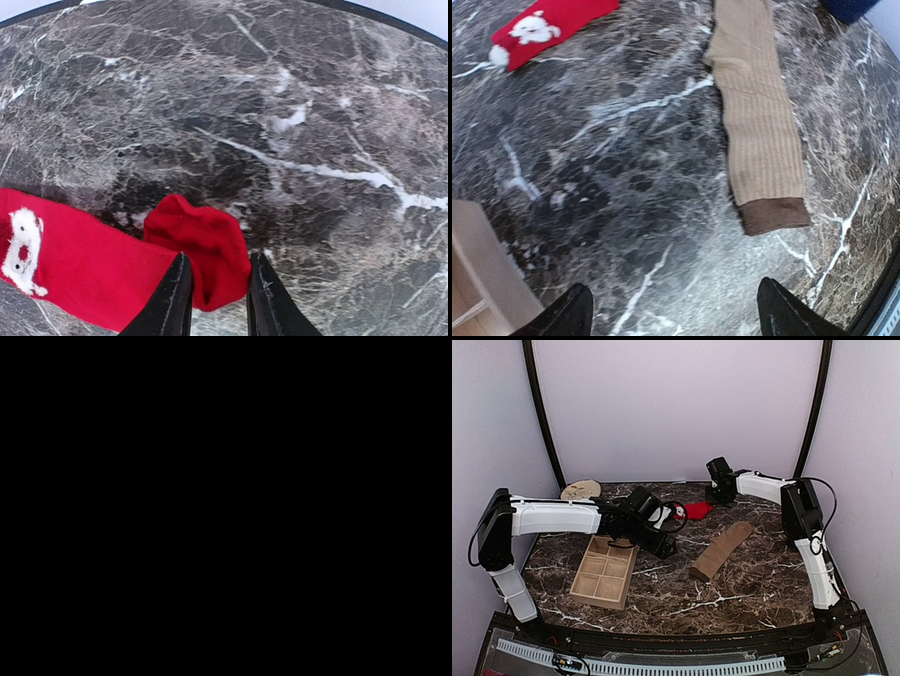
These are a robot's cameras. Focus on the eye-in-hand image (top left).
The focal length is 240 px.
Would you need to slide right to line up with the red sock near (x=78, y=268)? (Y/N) N.
